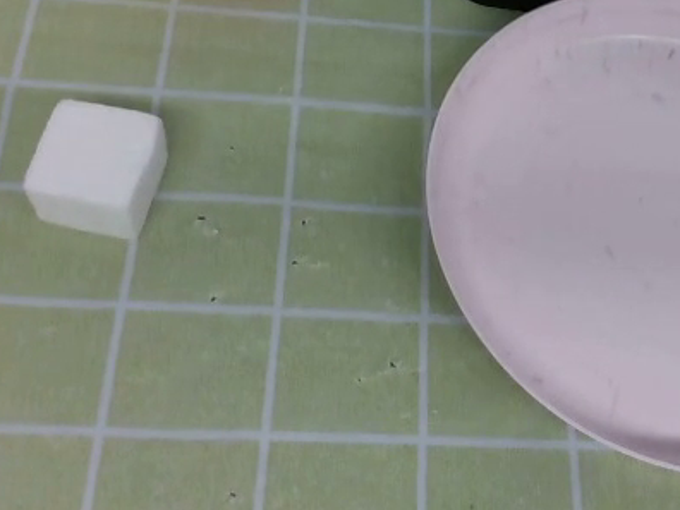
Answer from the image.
Input: How much jaw opening does the white cube require?
a. 1.1 inches
b. 1.6 inches
c. 0.7 inches
d. 2.3 inches
Output: b. 1.6 inches
